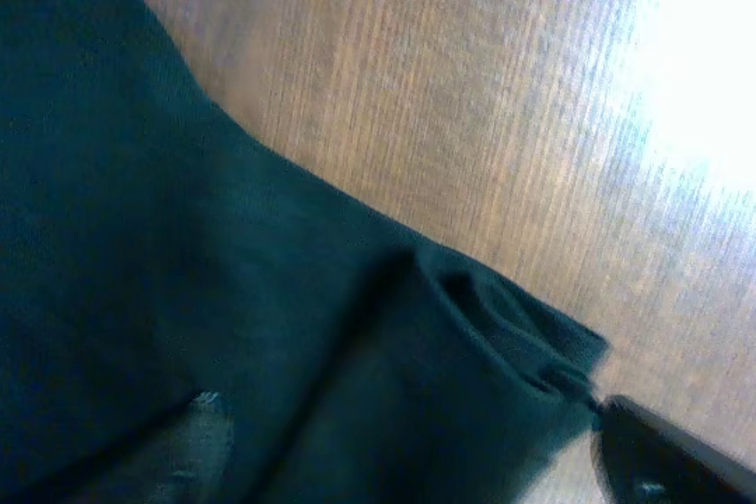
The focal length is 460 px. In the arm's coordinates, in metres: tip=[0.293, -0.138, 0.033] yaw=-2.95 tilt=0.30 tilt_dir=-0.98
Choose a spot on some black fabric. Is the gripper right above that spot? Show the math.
Black fabric: at (181, 272)
Going straight down, the gripper lands at: (421, 363)
Offset right in the picture ≈ -0.078 m
Offset up in the picture ≈ 0.020 m
Picture right, in the arm's axes = (cos(yaw), sin(yaw)) = (cos(-2.95), sin(-2.95)) = (-0.982, -0.190)
Picture up, in the arm's axes = (-sin(yaw), cos(yaw)) = (0.190, -0.982)
Move = offset right * picture right + offset up * picture up = -0.078 * (-0.982, -0.190) + 0.020 * (0.190, -0.982) = (0.080, -0.005) m
New position = tip + move = (0.293, -0.138) + (0.080, -0.005) = (0.373, -0.143) m
Length of the move = sqrt(0.080^2 + (-0.005)^2) = 0.080 m
Lined up (within 0.02 m)? 0.080 >= 0.02, so no
